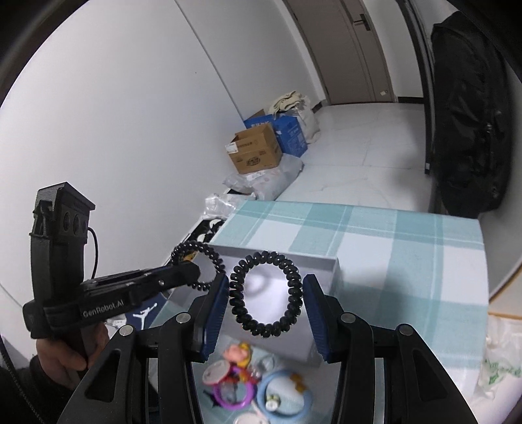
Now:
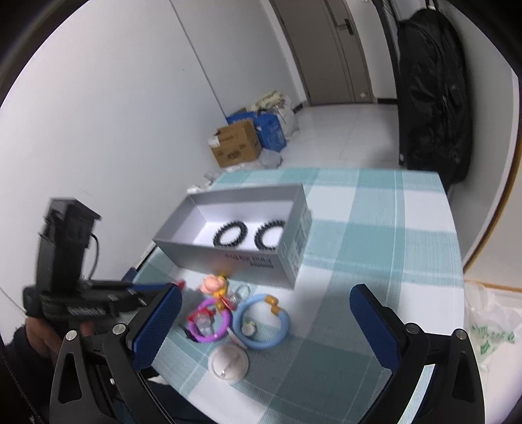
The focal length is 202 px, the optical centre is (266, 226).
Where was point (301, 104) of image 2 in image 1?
[320, 103]
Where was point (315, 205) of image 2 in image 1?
[347, 262]
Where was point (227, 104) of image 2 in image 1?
[245, 107]
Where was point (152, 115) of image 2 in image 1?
[164, 122]
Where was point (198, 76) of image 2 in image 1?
[211, 78]
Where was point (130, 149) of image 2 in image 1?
[143, 160]
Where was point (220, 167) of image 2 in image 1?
[239, 173]
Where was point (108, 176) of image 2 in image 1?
[121, 189]
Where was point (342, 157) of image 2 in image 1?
[365, 163]
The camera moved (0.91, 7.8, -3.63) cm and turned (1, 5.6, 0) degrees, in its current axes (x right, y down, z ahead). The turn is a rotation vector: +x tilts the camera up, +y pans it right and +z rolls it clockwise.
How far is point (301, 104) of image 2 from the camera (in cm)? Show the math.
In image 1: (320, 103)
Lens distortion: too large to triangulate
Depth ~ 221.2 cm
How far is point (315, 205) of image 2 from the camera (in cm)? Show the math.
In image 1: (347, 262)
Lens distortion: too large to triangulate
Depth ~ 27.8 cm
